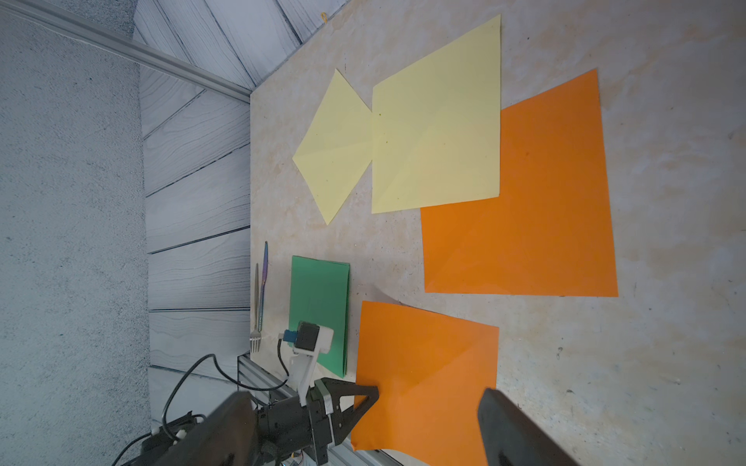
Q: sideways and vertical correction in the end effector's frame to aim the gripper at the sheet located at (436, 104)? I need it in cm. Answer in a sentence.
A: In the tool frame, pointing the fingers straight at the sheet located at (436, 104) calls for a shift of 8.7 cm to the right and 8.9 cm up.
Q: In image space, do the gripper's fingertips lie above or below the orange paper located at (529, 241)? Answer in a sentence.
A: In the 2D image, the gripper's fingertips are below the orange paper located at (529, 241).
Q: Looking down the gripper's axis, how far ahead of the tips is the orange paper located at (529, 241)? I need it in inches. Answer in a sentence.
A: The approach-axis offset between the TCP and the orange paper located at (529, 241) is 7.2 in.
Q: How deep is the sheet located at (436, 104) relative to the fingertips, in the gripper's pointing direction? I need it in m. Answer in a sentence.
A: Along the tool axis, the sheet located at (436, 104) sits beyond the tool tip by 0.324 m.
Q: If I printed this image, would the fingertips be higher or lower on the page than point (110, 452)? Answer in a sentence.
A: In the image, the fingertips appear higher than point (110, 452).
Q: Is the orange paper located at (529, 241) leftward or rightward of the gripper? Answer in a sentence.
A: In this image, the orange paper located at (529, 241) sits on the gripper's right.
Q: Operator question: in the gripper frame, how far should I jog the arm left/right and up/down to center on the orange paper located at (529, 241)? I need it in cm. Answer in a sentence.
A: To center the orange paper located at (529, 241) on the tool axis, the gripper moves 16.6 cm to the right and 3.1 cm down.
